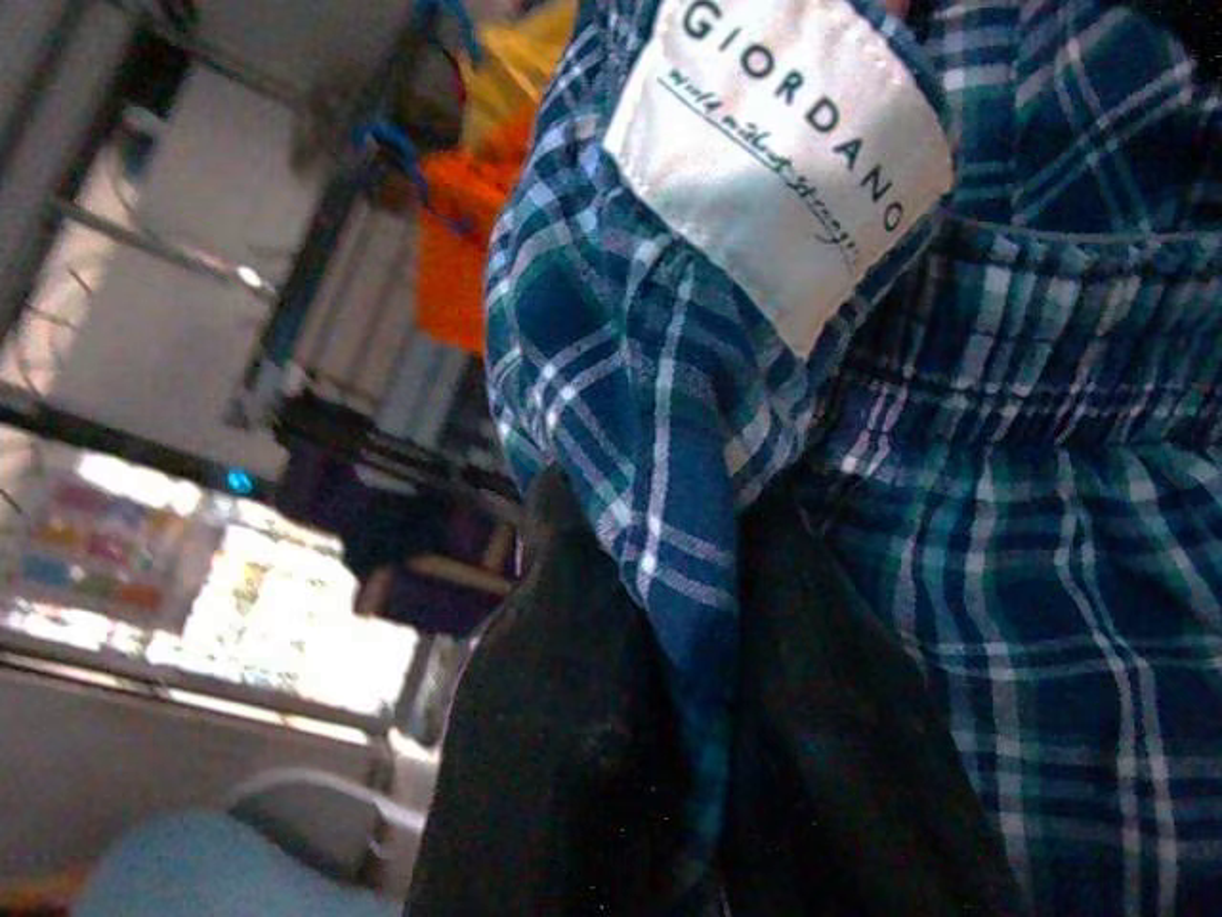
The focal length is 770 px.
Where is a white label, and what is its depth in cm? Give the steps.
Location: (781, 142)
Edge pixels: (682, 233), (884, 33)
Apparent size = √((884 - 682)² + (233 - 33)²) = 284 px
True size ≈ 2.4 cm
Distance = focal length × true size / apparent size = 770 × 2.4 / 284 = 6.5 cm
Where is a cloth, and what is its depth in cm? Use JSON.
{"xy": [688, 478], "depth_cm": 6.4}
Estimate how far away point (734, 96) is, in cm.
6.9
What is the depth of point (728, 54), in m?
0.069
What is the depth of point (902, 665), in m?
0.061
